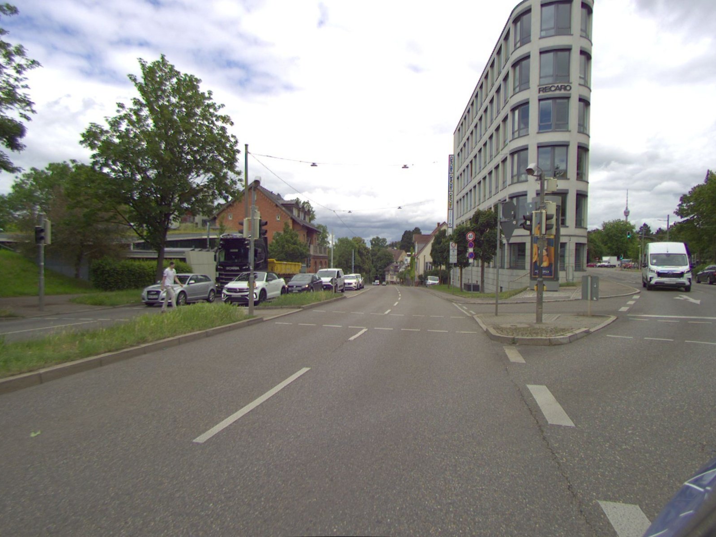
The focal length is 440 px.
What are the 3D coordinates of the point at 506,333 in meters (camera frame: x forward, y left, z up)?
(9.56, -3.13, -1.31)

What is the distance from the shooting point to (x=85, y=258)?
91.1ft

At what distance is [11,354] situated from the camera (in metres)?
6.00

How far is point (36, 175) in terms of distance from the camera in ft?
196

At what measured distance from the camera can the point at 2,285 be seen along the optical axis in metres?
21.4

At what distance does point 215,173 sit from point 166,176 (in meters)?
2.91

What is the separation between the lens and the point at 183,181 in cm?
2064

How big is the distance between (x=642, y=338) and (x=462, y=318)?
5340 millimetres

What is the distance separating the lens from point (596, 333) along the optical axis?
33.4 ft

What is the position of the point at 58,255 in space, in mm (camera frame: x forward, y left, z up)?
(28950, 20037, 835)

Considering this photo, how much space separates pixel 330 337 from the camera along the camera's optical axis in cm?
955

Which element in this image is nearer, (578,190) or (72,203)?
(72,203)

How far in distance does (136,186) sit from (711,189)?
64012 millimetres

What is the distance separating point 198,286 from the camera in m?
20.5

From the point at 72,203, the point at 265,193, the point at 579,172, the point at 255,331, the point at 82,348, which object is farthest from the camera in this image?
the point at 265,193

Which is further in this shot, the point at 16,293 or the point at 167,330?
the point at 16,293

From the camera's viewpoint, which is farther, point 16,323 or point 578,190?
point 578,190

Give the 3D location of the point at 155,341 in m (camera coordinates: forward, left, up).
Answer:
(7.84, 3.63, -1.26)

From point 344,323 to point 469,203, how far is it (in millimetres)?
46021

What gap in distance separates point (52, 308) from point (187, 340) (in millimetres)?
11540

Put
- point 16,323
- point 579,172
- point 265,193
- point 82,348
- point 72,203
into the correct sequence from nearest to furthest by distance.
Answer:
point 82,348, point 16,323, point 72,203, point 579,172, point 265,193

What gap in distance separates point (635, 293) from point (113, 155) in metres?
24.8

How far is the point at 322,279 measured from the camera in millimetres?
31595
